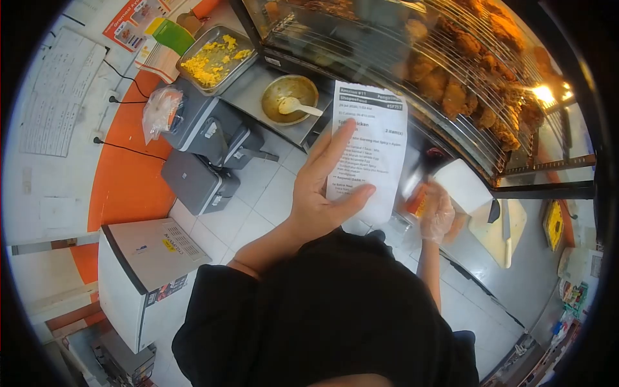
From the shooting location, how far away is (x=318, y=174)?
192 mm

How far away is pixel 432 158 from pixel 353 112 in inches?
17.53

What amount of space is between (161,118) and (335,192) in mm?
803

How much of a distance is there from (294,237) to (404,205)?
0.466 m

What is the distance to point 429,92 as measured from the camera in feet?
1.232

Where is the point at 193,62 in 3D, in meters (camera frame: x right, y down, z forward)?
(-0.519, -0.609, 0.652)

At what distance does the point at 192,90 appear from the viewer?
726 millimetres

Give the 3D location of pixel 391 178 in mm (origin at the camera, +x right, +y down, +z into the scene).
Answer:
(92, -18, 200)

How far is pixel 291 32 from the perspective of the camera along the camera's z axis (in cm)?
44.7

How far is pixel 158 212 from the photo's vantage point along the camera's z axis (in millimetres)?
1386

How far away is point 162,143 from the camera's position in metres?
1.121

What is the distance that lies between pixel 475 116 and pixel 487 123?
0.052m

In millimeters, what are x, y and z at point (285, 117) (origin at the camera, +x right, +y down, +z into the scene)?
(-65, -247, 596)

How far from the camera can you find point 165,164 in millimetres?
1222

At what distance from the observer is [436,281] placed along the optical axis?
0.343 meters

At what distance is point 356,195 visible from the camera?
203mm
